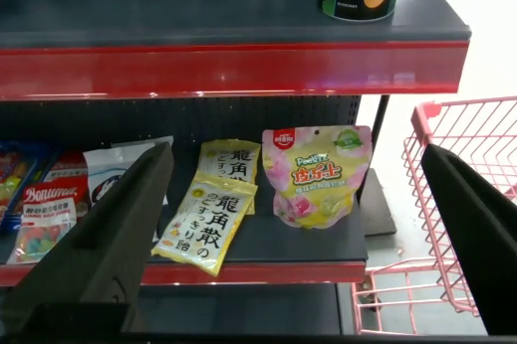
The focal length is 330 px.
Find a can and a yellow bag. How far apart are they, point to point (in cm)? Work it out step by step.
Can: at (348, 2), depth ≈ 25.3 cm
Yellow bag: at (195, 240), depth ≈ 57.2 cm
Offset in the image plane ≈ 32.0 cm
Depth offset = 57.2 − 25.3 = 31.9 cm
Total distance = √(offset in the image plane² + depth offset²) = √(32.0² + 31.9²) = 45.2 cm
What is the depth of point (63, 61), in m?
0.256
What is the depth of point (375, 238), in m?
1.142
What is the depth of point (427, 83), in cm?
26.0
